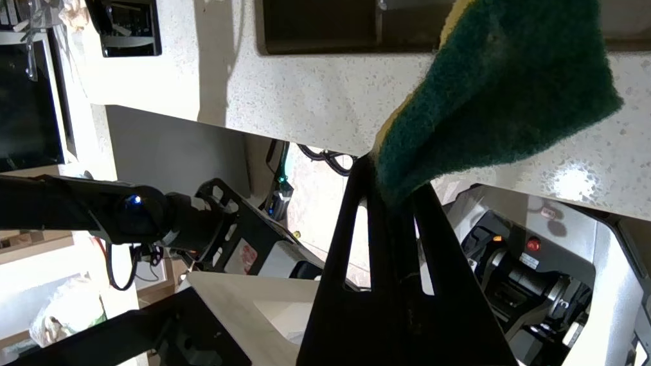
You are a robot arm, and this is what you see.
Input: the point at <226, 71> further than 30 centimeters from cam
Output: yes
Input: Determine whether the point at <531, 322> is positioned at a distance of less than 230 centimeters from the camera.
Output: yes
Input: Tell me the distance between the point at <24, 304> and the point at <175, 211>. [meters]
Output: 3.11
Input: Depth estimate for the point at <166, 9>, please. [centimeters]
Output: 68
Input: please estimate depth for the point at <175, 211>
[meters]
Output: 0.63
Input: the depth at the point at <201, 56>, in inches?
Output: 24
